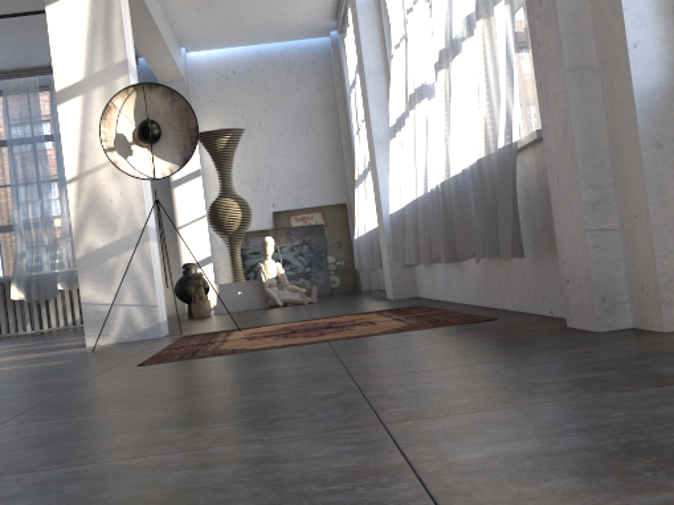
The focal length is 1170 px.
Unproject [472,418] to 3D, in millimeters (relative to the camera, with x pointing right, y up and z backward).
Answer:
(283, -347, -2449)

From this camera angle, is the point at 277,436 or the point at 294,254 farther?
the point at 294,254

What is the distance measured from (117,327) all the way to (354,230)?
902cm

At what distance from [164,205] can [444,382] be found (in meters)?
15.2

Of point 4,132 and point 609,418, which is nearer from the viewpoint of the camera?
point 609,418

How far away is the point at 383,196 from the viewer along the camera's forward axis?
37.3 feet

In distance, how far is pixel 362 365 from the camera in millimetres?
4136

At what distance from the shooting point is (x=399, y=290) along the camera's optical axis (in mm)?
11369

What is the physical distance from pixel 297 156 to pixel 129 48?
8827 millimetres

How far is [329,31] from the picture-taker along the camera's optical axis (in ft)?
58.1

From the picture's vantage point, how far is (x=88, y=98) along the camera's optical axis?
9210mm

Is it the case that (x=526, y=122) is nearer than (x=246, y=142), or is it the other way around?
(x=526, y=122)

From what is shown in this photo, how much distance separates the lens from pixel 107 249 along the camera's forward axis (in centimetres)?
919

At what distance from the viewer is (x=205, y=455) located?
7.90 feet

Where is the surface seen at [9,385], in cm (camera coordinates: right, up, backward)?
(-154, -63, -556)

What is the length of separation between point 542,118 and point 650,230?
968mm

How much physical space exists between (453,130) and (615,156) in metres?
2.62

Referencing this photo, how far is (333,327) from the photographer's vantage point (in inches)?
281

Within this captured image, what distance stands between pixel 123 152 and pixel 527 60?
3.81 m

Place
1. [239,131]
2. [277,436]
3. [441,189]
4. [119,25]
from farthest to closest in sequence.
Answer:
1. [239,131]
2. [119,25]
3. [441,189]
4. [277,436]

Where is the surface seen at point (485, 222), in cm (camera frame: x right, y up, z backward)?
(72, 14, -565)

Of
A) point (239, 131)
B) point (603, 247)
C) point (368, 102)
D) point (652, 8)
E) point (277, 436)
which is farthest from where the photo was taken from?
point (239, 131)

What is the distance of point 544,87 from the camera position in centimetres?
464
